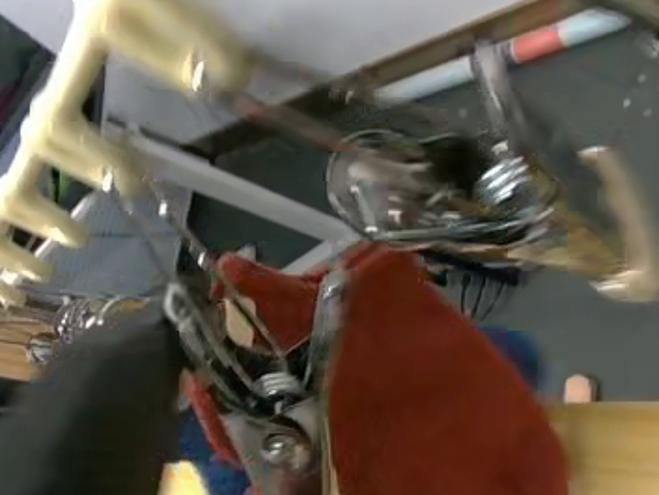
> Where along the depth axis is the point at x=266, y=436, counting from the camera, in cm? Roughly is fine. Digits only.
11
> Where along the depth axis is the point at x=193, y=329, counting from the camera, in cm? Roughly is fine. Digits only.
10
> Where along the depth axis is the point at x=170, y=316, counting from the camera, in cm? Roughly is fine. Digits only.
10
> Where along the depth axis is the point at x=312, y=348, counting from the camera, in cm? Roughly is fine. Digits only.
12
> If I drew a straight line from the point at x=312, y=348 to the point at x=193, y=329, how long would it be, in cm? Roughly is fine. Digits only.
2
